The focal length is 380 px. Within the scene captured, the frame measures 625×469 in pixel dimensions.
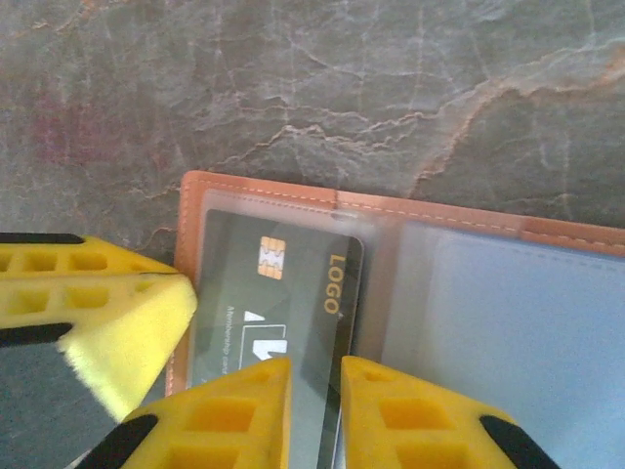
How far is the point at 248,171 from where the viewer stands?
119 millimetres

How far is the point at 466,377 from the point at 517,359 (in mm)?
12

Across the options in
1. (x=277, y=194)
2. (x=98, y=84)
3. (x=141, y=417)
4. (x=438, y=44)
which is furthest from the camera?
(x=98, y=84)

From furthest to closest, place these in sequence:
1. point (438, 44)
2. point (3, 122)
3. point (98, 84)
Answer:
point (3, 122), point (98, 84), point (438, 44)

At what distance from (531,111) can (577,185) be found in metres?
0.018

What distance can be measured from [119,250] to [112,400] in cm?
4.6

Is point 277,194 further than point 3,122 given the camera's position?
No

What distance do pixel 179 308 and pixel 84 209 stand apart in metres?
0.090

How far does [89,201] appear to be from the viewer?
16.8 cm

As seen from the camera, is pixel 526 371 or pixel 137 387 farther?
pixel 137 387

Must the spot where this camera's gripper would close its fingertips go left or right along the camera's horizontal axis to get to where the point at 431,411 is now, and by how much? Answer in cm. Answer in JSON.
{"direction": "right", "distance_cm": 2.1}

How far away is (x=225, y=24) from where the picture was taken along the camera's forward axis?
0.398ft

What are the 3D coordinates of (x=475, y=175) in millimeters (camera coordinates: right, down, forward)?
(35, -12, 85)

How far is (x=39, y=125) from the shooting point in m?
0.188

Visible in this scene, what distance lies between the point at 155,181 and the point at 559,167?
128 mm

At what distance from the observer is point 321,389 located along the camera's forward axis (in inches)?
4.00

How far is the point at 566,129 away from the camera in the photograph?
7.6 cm

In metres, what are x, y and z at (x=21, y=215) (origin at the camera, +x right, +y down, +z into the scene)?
(-0.158, -0.009, 0.203)

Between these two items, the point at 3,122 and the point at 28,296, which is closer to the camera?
the point at 28,296

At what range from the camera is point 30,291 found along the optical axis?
3.81 inches

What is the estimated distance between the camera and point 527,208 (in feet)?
0.262

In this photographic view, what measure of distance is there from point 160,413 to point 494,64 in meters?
0.095

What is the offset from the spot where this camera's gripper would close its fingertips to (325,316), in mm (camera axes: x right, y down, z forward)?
(2, -13, 7)

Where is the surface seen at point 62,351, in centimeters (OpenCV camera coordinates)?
(-5.8, 2.7, 8.6)

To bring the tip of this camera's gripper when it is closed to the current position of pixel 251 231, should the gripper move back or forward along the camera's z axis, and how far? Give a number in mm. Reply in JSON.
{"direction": "forward", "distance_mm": 20}

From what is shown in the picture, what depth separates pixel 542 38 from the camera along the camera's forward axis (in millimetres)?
77

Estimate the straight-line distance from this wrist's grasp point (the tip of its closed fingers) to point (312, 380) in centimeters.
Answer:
1.1
